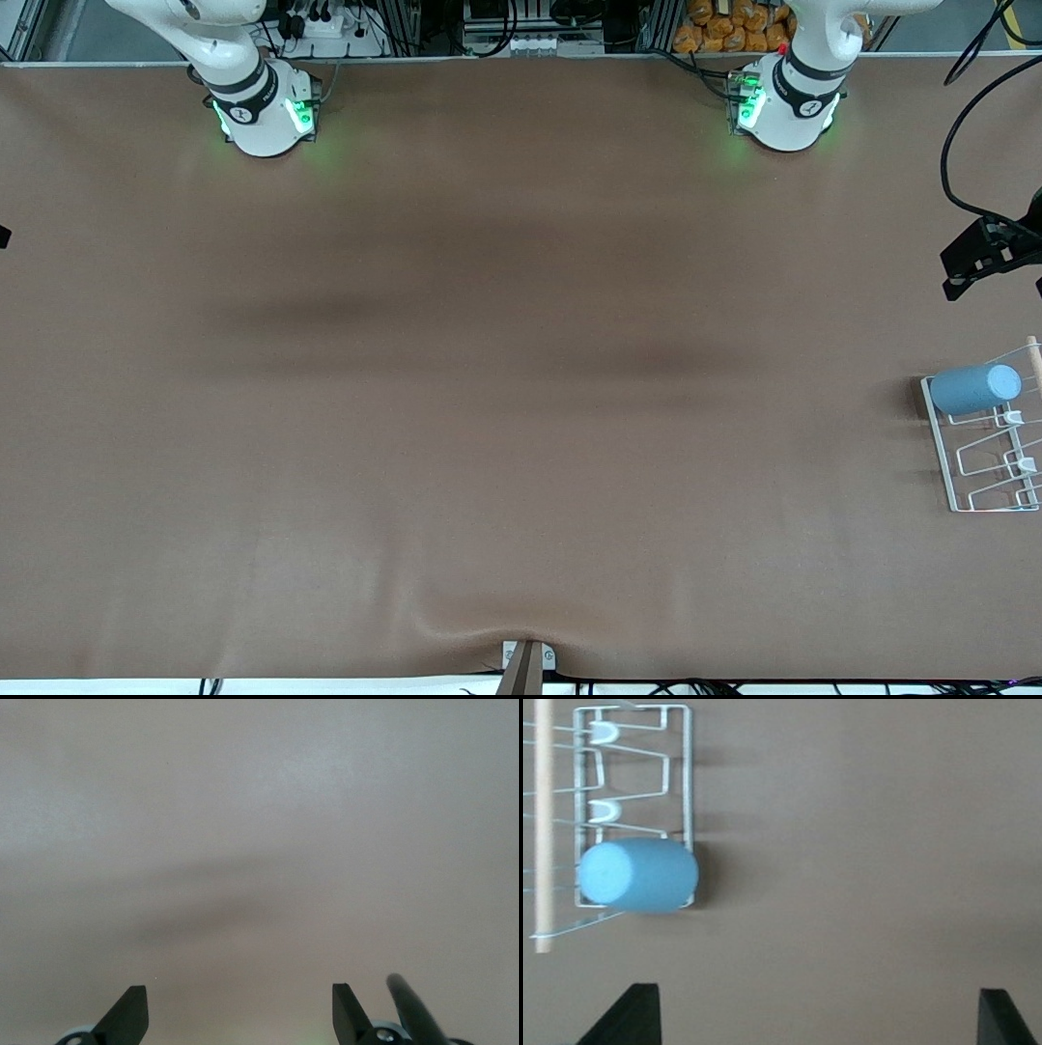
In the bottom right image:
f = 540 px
What is the fingertip distance to the cup at (637, 875)?
350 mm.
